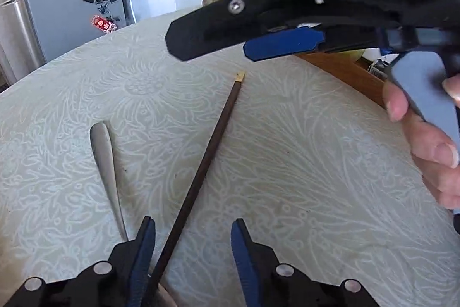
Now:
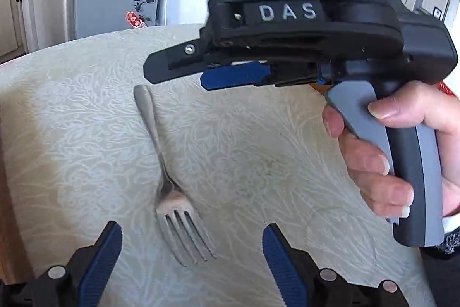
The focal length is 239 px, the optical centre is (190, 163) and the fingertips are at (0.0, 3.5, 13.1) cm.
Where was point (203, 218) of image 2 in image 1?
out of view
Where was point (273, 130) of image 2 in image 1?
[277, 148]
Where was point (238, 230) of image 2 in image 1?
out of view
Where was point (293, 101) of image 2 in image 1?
[295, 94]
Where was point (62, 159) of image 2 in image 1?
[24, 255]
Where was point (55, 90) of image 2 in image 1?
[7, 153]
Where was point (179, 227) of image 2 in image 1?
out of view
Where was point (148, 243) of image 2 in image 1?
out of view
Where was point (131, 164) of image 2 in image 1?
[98, 254]
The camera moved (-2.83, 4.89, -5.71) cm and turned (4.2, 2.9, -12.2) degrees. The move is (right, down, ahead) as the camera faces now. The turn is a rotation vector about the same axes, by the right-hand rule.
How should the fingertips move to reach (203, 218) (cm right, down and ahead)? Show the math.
Same point in image 1: out of view, so can't triangulate
Depth by eye ≈ 15.7 cm
Right of the camera = (x − centre x) × depth / focal length = (203 − 190) × 15.7 / 239 = 0.9 cm
Down from the camera = (y − centre y) × depth / focal length = (218 − 163) × 15.7 / 239 = 3.6 cm
From the fingertips = (right, down, depth) − fingertips = (0.9, 3.6, 15.7) − (0.0, 3.5, 13.1) = (0.9, 0.1, 2.6) cm
Between the fingers? no
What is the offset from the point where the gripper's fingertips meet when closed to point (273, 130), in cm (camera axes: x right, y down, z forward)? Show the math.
Same point in image 1: (277, 148)
Lens distortion: small
Corrected for the turn = (277, 148) rotated by (-4.2, -2.9, 12.2) degrees = (263, 183)
Disparity in y = 183 − 130 = 53 px
Pixels from centre = 183 − 163 = 20 px
Depth = (focal length × move down − pixels from centre × move ahead) / disparity = (239 × 4.89 − 20 × (-5.71)) / 53 = (1168.71 − (-114.2)) / 53 = 1282.91 / 53 = 24.2 cm
Right of the camera ≈ 8.9 cm
Down from the camera ≈ -3.5 cm
From the fingertips = (right, down, depth) − fingertips = (8.9, -3.5, 24.2) − (0.0, 3.5, 13.1) = (8.9, -7.0, 11.1) cm
Between the fingers? no
